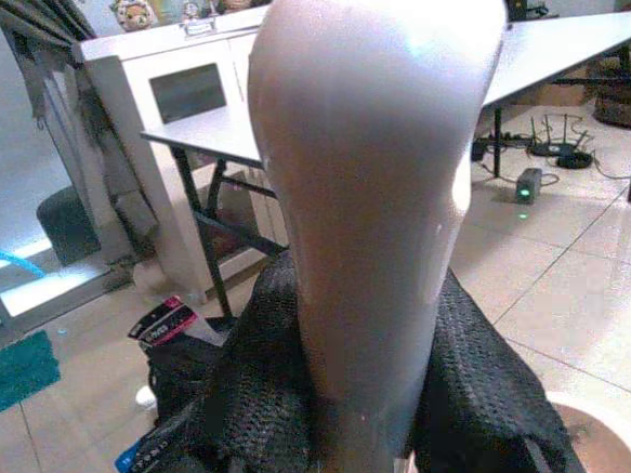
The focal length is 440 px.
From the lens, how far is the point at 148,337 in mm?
904

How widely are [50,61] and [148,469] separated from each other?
4.293ft

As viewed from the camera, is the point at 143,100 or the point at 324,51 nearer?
the point at 324,51

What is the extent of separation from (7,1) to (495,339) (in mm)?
1659

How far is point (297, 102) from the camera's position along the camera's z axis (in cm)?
6.2

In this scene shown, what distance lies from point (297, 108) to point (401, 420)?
0.159 ft

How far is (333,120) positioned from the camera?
0.061 metres

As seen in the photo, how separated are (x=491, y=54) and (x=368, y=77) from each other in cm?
2.2

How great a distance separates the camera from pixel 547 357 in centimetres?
105.7

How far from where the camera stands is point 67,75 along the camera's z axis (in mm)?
1442

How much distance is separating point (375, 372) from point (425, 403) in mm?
15

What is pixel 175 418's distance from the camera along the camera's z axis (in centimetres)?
81.5

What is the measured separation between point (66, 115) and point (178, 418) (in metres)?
1.152

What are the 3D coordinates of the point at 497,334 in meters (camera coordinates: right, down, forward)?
(0.029, 0.016, 0.071)

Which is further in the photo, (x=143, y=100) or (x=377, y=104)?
(x=143, y=100)

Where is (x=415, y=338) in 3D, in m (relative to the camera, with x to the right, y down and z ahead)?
(0.013, 0.013, 0.058)

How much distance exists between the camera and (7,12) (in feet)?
4.188

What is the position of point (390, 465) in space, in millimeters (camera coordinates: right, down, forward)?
(12, 38, 72)

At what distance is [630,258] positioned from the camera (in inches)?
52.84

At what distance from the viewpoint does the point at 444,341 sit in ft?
0.220
